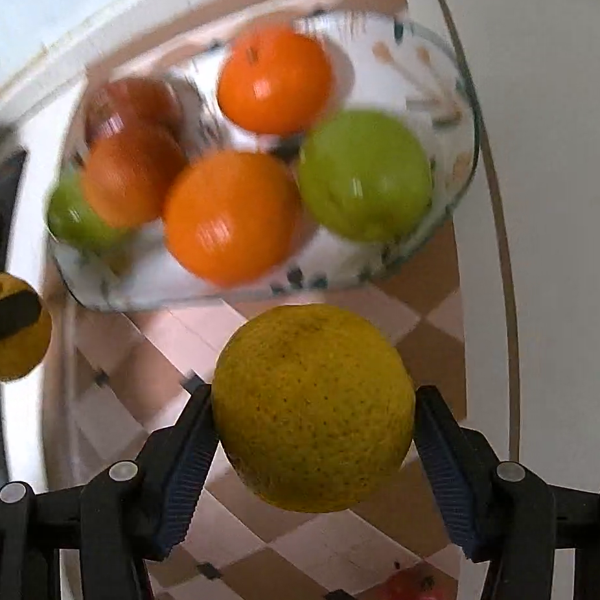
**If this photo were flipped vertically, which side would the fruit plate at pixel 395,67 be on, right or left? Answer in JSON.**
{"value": "right"}

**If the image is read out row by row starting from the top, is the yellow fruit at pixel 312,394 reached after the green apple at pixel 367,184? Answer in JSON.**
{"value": "yes"}

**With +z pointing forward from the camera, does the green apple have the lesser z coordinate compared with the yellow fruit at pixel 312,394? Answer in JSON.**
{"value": "no"}

